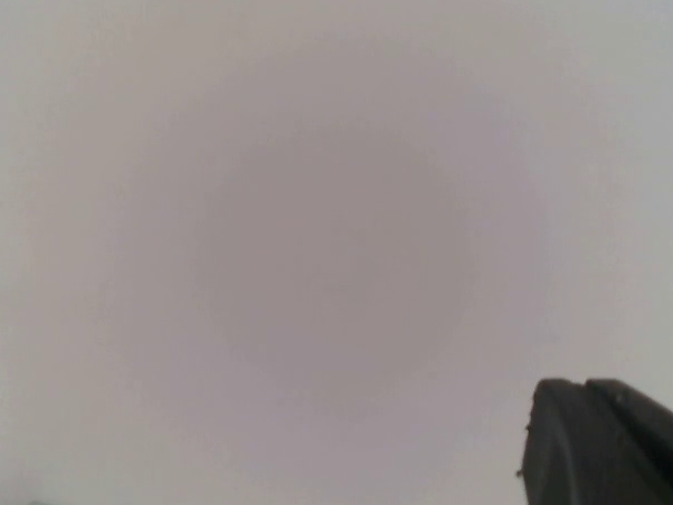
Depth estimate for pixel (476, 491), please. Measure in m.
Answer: 0.527 meters.
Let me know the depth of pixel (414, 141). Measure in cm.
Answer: 48.7 centimeters.
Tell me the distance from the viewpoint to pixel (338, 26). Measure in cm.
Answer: 47.6 centimeters.
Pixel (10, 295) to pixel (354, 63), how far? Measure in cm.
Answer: 30.4 centimeters.
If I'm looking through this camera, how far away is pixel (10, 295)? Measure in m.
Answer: 0.502 meters.
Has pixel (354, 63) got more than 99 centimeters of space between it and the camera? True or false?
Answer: False.
